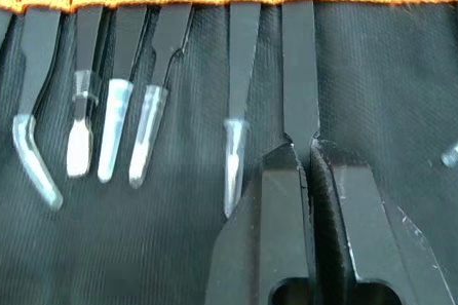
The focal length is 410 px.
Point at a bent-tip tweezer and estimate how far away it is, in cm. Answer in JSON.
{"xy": [173, 27], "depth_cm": 11.7}
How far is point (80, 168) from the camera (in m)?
0.107
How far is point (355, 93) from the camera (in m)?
0.110
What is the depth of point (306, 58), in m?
0.114
